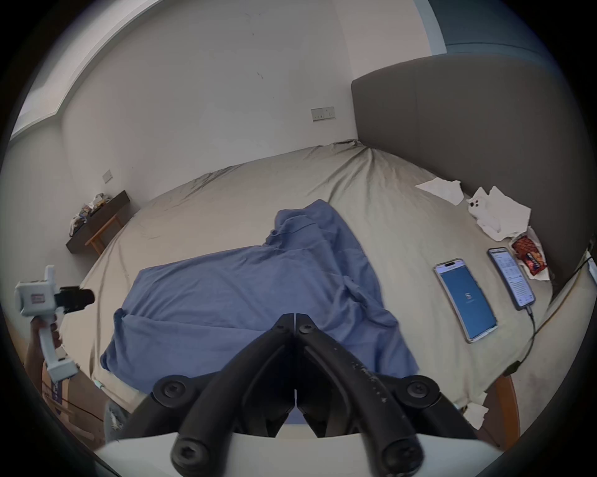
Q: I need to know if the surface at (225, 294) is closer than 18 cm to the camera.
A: No.
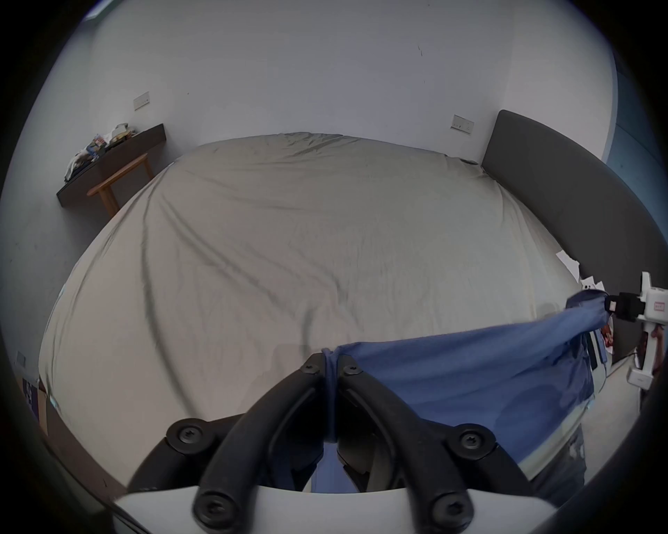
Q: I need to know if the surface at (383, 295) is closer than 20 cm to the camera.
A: No.
